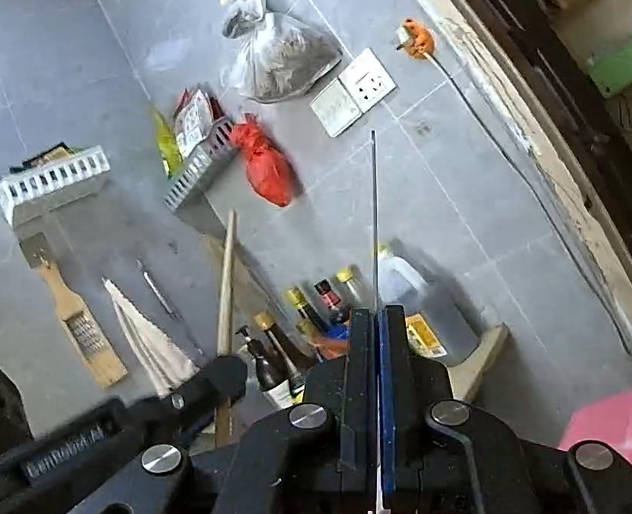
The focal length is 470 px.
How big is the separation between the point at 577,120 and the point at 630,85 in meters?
0.528

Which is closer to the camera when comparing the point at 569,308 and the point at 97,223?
the point at 569,308

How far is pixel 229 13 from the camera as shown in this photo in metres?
0.776

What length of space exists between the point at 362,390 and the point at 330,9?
2.641ft

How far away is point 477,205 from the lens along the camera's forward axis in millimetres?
748

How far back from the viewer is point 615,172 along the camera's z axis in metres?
1.207

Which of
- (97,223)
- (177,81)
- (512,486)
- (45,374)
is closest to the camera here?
(512,486)

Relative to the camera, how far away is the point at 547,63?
1229 millimetres

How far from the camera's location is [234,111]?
1.002m

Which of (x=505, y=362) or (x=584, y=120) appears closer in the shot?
(x=505, y=362)

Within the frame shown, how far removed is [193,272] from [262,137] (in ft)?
1.225

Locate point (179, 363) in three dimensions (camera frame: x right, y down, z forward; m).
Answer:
(-0.274, 0.215, 0.895)

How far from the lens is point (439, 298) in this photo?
0.800 m

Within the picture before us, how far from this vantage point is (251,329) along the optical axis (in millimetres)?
1002

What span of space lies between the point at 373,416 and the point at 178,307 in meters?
1.013

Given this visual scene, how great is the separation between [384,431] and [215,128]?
97.1 centimetres

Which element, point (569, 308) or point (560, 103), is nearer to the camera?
point (569, 308)

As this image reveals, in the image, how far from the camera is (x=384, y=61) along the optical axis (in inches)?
28.92

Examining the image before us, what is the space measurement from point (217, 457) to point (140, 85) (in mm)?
1312

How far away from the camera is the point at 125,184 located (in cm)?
107.0

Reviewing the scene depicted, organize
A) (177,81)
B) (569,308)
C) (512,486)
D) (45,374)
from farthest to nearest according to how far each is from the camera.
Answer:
(177,81)
(45,374)
(569,308)
(512,486)

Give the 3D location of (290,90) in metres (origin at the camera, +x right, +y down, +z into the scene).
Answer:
(-0.049, -0.294, 0.797)

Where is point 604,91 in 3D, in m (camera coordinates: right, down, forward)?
(1.072, -0.600, 1.429)
